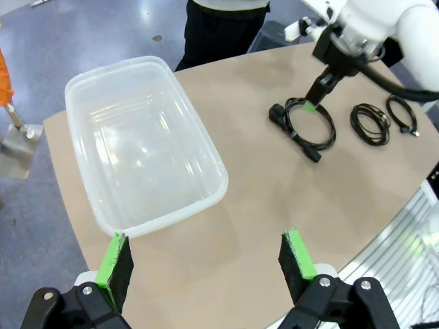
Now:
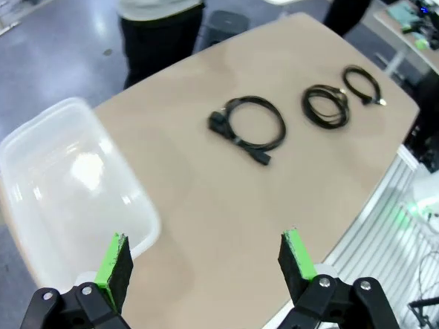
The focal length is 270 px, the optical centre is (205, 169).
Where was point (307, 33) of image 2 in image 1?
hidden
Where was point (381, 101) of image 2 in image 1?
[416, 133]
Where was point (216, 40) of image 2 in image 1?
[267, 48]
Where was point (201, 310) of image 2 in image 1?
[239, 282]
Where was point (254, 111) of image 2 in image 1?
[310, 112]
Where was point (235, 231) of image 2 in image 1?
[281, 214]
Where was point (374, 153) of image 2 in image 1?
[405, 176]
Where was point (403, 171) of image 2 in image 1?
[423, 204]
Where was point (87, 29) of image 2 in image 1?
[140, 11]
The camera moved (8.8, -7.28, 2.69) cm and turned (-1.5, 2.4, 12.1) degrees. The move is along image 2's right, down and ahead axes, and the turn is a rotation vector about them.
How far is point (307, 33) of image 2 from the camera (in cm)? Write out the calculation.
Match in image 1: hidden, so can't triangulate
Estimated depth ≈ 83.6 cm
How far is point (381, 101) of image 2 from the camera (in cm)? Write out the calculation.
Match in image 1: (416, 133)
Lens distortion: too large to triangulate
Estimated depth ≈ 70.9 cm
